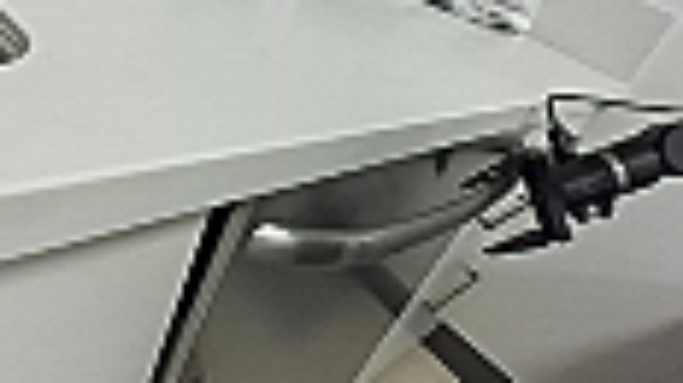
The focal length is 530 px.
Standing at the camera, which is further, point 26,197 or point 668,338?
point 668,338

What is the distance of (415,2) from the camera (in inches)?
40.43

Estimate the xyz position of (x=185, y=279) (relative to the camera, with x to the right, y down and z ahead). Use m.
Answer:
(-0.121, 0.069, 0.408)

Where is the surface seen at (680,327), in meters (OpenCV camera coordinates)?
(0.730, 0.293, 1.266)

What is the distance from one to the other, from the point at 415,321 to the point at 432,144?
0.826 metres

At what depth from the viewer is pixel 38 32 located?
1.046 feet

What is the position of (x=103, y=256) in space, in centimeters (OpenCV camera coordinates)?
(-14.8, 4.0, 32.0)

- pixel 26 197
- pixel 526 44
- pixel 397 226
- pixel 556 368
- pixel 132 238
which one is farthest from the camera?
pixel 556 368

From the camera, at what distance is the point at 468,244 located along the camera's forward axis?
3.728 feet

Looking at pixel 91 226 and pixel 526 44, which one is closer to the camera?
pixel 91 226

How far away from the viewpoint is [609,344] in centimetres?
134.9

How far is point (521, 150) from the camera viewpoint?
746mm

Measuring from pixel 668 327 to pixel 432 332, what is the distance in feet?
1.828

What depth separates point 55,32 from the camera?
328 mm

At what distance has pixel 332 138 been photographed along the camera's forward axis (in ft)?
1.220

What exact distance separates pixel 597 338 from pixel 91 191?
4.507ft

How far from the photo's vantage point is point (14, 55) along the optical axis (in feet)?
1.060

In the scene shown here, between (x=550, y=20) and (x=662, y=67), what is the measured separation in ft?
0.791

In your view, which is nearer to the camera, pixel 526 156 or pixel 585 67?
pixel 526 156

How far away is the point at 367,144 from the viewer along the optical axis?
0.414m

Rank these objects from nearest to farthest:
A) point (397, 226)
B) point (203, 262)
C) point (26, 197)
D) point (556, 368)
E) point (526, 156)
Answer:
point (26, 197)
point (203, 262)
point (397, 226)
point (526, 156)
point (556, 368)

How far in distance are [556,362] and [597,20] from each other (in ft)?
2.703

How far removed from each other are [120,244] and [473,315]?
1.312 m
